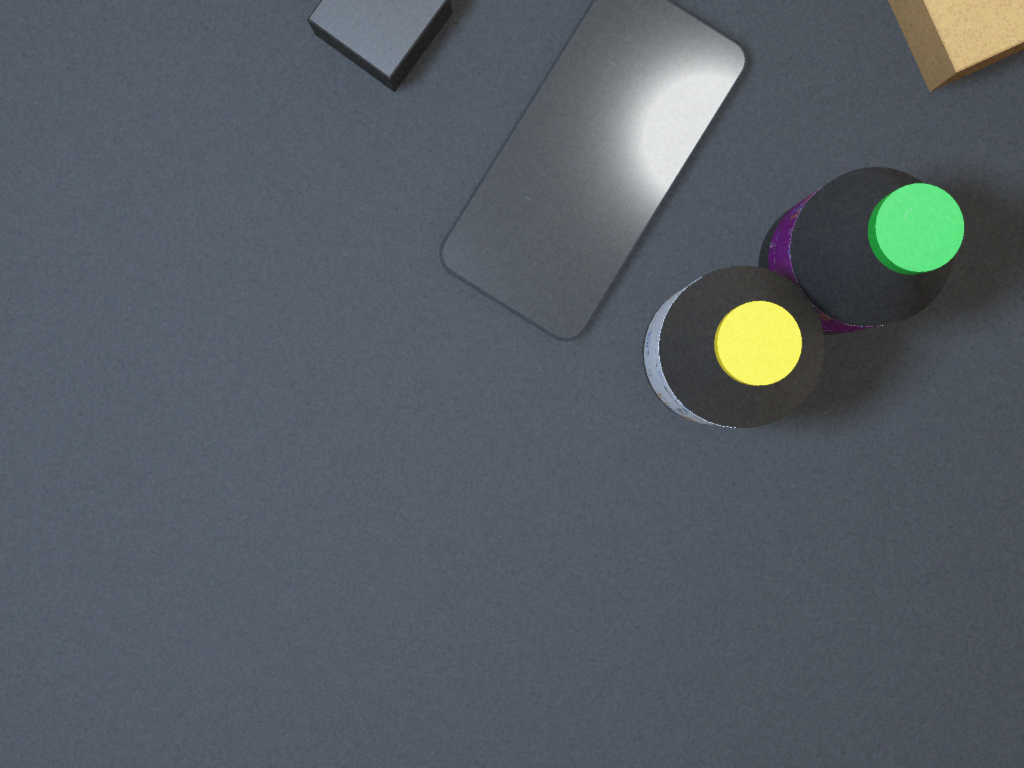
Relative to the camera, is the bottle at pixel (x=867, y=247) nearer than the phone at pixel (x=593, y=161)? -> Yes.
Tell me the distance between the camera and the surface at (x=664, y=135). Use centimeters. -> 100.2 cm.
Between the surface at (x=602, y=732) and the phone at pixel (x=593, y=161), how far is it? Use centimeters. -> 25.0 cm.
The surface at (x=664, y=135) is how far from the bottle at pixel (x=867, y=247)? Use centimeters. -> 21.4 cm.
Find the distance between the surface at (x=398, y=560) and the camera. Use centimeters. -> 100.9 cm.
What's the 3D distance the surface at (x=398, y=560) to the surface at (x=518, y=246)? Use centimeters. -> 14.7 cm.
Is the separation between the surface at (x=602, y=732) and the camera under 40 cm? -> No.
